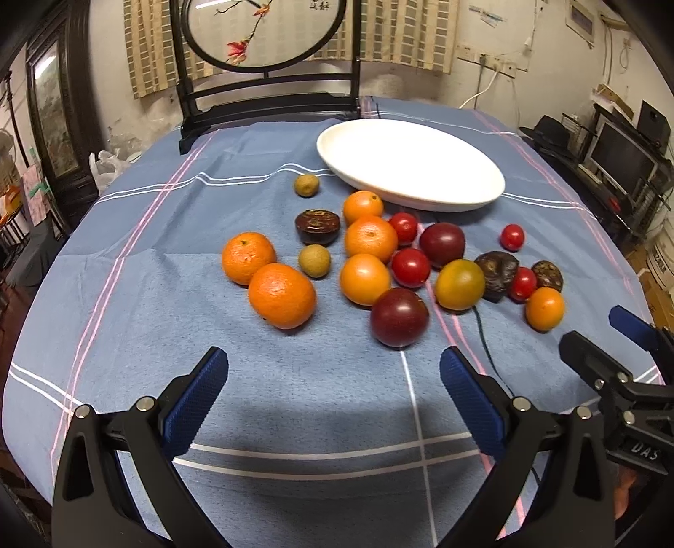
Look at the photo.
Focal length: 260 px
Question: I want to know how far the yellow-green fruit located at (x=314, y=257) is from the camera. [cm] Round it.
Answer: 20

Question: camera to the blue cloth located at (x=331, y=438) distance pls
[cm] Round it.
Answer: 13

Question: Tell me how far it is between the yellow-green fruit located at (x=314, y=257) and the blue cloth located at (x=331, y=438). [cm] Round it.
Answer: 13

